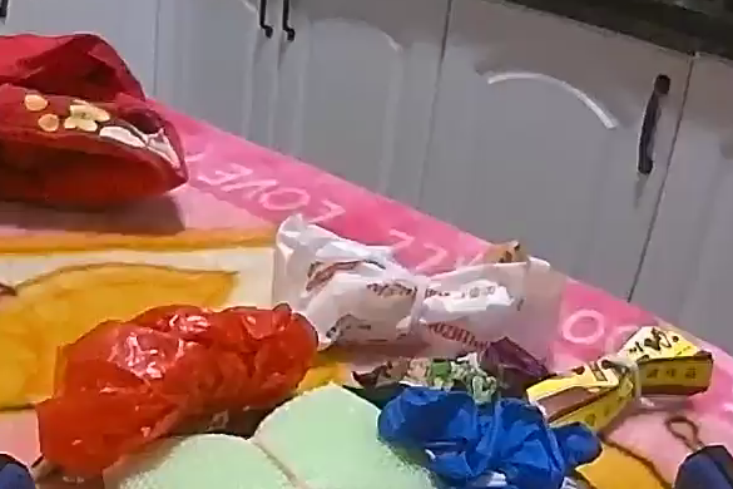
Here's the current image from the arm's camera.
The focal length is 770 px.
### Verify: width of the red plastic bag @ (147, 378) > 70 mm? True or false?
false

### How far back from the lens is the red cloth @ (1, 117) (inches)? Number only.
18.5

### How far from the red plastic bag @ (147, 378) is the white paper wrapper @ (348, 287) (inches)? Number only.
5.8

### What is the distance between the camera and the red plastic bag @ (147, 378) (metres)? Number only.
0.273

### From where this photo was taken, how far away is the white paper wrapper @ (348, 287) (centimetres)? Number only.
39.7

